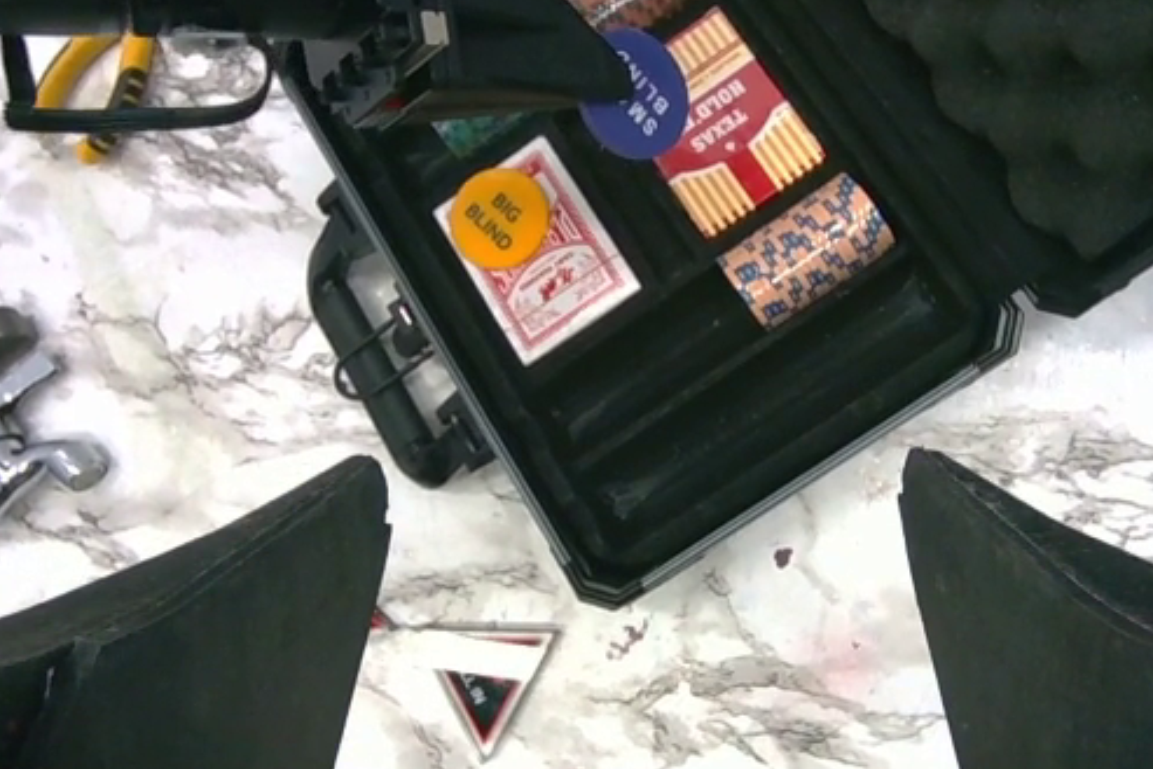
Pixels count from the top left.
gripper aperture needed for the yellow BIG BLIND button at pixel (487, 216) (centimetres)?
Something like 4.9 cm.

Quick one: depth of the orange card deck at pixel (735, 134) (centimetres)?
Around 41.7 cm.

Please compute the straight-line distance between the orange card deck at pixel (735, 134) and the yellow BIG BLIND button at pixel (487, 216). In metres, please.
Best guess: 0.122 m.

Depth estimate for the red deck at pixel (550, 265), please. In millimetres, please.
I'd estimate 427 mm.

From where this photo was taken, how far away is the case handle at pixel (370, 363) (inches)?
I'd estimate 17.6 in.

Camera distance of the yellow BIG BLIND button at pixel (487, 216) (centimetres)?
Depth: 43.2 cm.

